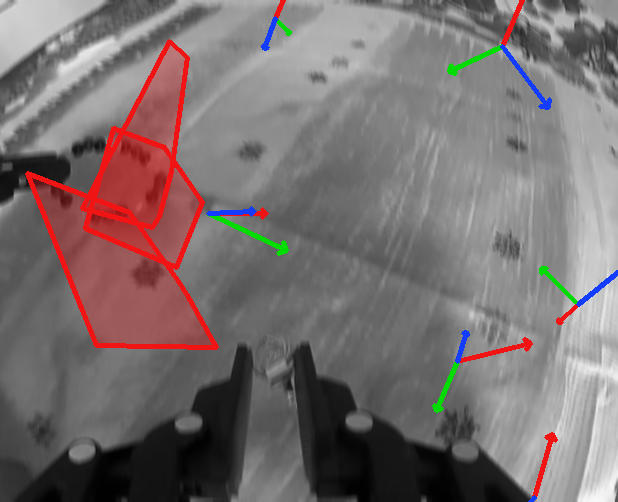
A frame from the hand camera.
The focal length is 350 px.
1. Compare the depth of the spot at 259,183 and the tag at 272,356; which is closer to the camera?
tag at 272,356
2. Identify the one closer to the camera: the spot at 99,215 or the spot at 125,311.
spot at 125,311
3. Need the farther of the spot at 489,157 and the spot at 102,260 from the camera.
spot at 489,157
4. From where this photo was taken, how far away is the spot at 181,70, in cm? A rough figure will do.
34
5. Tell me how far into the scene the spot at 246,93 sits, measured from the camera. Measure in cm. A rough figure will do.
30
